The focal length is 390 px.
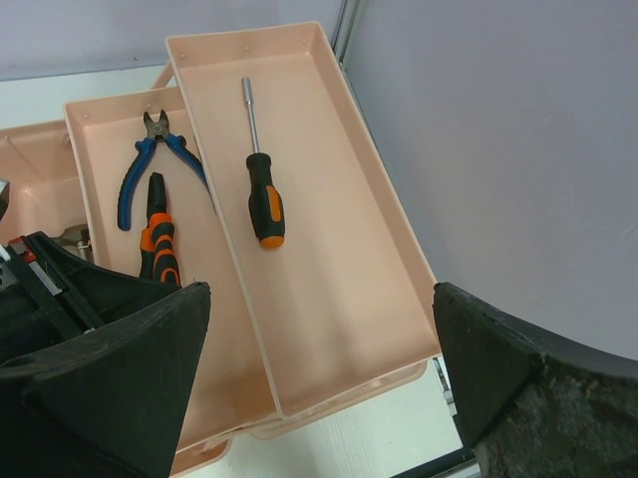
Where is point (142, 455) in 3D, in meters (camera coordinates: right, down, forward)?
(-0.045, 0.052, 0.095)

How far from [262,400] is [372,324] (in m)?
0.134

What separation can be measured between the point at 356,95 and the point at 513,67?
15.10 inches

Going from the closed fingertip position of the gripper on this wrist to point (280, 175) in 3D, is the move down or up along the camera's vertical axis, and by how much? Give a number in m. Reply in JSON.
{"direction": "up", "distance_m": 0.088}

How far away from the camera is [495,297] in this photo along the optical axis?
0.511m

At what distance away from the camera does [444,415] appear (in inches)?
21.25

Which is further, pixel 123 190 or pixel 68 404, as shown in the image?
pixel 123 190

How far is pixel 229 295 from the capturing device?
41.4 centimetres

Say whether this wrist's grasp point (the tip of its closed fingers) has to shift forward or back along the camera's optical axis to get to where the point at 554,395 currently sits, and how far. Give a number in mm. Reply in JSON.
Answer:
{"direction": "back", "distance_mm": 78}

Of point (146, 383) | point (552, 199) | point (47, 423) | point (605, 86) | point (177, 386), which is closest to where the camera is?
point (47, 423)

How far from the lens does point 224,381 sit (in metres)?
0.385

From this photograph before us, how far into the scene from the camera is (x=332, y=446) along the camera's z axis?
500 millimetres

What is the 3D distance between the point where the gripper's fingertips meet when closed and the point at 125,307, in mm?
221

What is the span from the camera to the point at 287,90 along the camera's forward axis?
44.2 centimetres

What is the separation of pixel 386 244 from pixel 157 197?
246 millimetres

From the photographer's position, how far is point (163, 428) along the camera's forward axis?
0.108m

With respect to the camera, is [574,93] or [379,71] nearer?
[574,93]

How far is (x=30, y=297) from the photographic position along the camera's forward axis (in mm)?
255

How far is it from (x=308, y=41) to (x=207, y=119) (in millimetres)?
157

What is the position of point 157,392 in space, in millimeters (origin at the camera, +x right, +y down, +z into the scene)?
(-44, 40, 103)

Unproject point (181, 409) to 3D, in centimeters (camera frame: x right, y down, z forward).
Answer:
(-4.4, 5.2, 12.2)

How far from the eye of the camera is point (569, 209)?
14.96 inches

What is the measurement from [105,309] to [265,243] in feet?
0.450

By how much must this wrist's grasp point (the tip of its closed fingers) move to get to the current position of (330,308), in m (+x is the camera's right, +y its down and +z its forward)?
(0.008, 0.042, 0.216)

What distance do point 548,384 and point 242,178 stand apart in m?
0.352

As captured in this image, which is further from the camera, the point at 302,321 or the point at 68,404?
the point at 302,321

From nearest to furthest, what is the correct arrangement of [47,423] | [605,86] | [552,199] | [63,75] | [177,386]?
[47,423], [177,386], [605,86], [552,199], [63,75]
